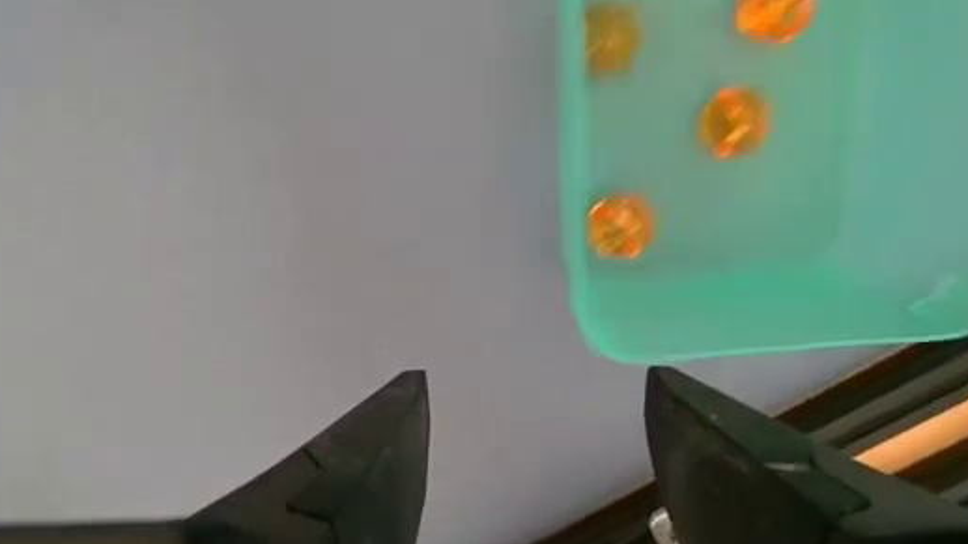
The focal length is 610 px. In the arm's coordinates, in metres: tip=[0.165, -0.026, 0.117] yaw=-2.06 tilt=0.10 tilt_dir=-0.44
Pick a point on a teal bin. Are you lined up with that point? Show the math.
Teal bin: pixel (843, 238)
Where the gripper would land: (509, 271)
Offset right in the picture ≈ 0.124 m
Offset up in the picture ≈ 0.013 m
Picture right, in the arm's axes = (cos(yaw), sin(yaw)) = (cos(-2.06), sin(-2.06)) = (-0.470, -0.883)
Picture up, in the arm's axes = (-sin(yaw), cos(yaw)) = (0.883, -0.470)
Move = offset right × picture right + offset up × picture up = 0.124 × (-0.470, -0.883) + 0.013 × (0.883, -0.470) = (-0.047, -0.116) m
Target = tip + move = (0.165, -0.026) + (-0.047, -0.116) = (0.118, -0.142) m
Length of the move = √((-0.047)² + (-0.116)²) = 0.125 m
Lined up (within 0.02 m)? 0.125 ≥ 0.02, so no
